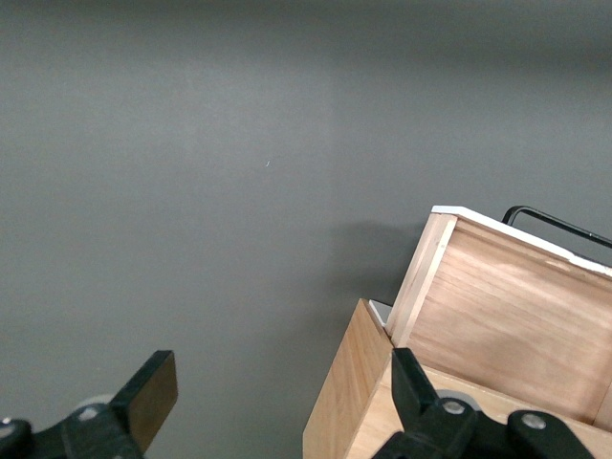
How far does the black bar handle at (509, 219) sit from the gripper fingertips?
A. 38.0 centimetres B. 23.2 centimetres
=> A
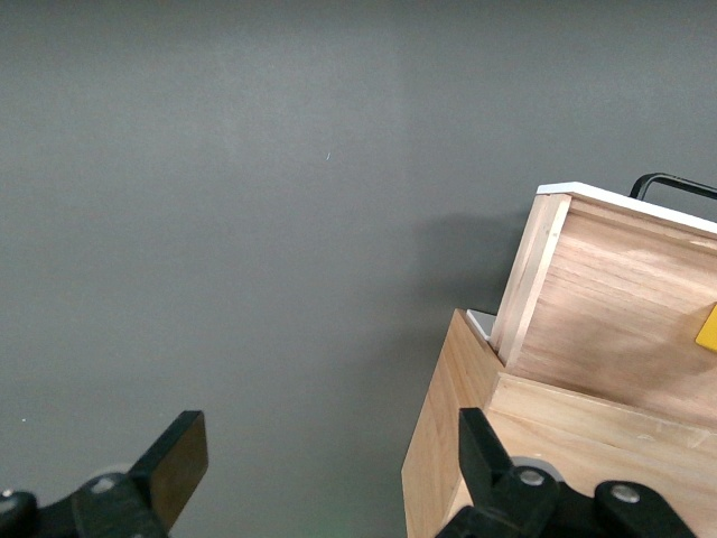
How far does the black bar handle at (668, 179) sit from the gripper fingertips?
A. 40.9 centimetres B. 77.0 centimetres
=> A
